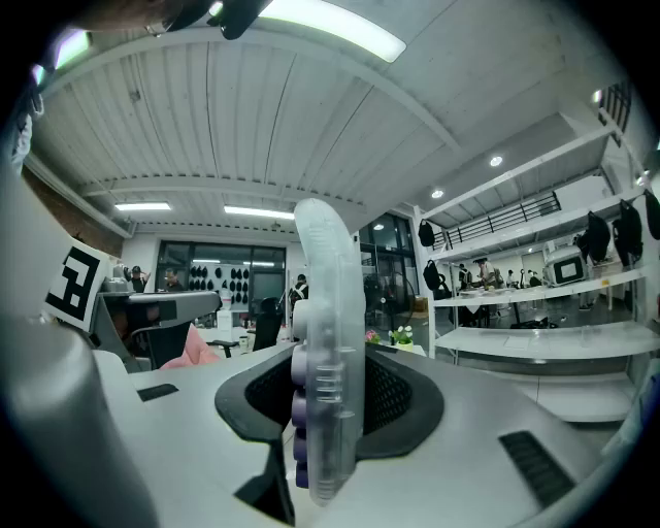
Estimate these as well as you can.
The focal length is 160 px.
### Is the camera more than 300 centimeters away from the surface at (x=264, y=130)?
No

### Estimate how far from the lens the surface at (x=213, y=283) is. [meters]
3.41 meters

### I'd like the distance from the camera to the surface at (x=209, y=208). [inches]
104 inches

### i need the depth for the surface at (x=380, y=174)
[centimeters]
213 centimeters

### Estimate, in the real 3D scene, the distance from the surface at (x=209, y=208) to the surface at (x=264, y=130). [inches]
88 inches

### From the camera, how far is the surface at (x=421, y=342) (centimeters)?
235 centimeters

